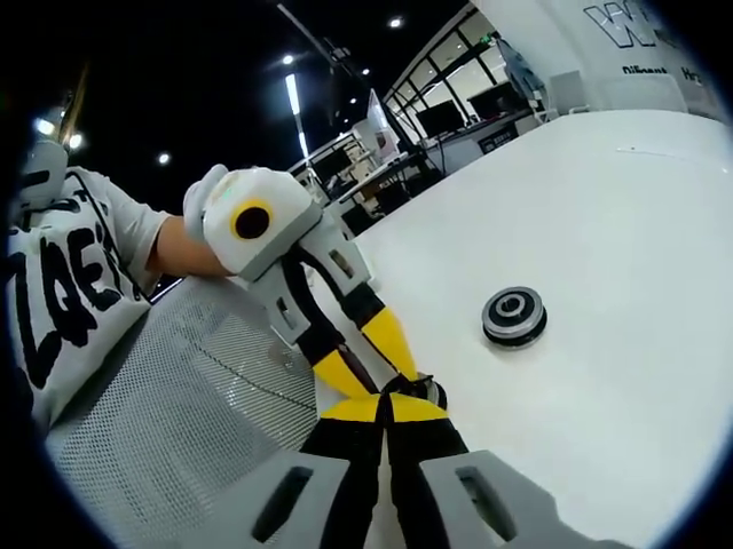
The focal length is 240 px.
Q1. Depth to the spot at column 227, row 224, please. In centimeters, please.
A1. 12.2

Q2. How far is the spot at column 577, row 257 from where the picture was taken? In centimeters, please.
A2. 15.0

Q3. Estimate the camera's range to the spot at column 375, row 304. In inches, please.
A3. 5.7

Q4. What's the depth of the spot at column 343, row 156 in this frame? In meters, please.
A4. 2.829

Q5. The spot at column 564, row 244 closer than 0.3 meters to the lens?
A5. Yes.

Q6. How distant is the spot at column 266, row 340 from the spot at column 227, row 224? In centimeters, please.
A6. 18.2

